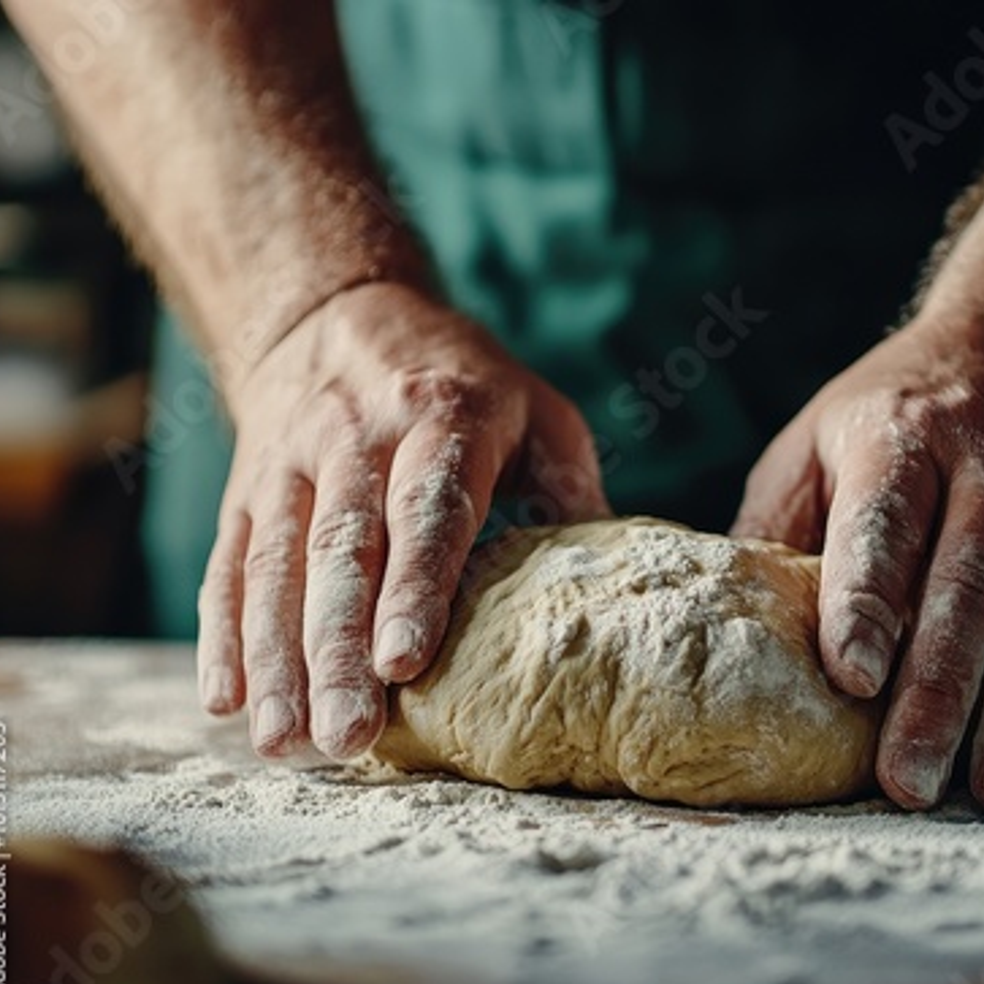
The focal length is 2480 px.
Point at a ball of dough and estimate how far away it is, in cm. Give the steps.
Position in the image: (635, 670)
Opposite edges: (397, 687), (879, 708)
Apparent span = sqrt((879 - 397)^2 + (708 - 687)^2) = 482 px
True span ≈ 19.0 cm
Distance = focal length * true span / apparent span = 2480 * 19.0 / 482 = 97.8 cm
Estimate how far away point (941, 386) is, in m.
1.049
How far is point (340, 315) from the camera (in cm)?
111.7
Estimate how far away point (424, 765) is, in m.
1.016
